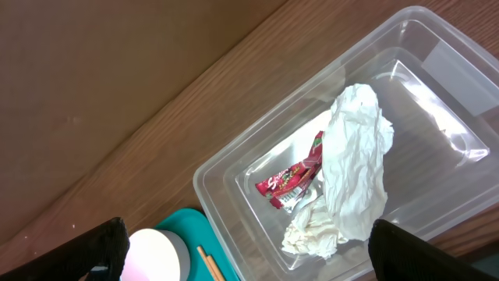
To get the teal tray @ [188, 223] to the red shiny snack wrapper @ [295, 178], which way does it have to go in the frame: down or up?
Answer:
up
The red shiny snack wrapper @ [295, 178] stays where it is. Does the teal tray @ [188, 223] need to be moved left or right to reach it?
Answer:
right
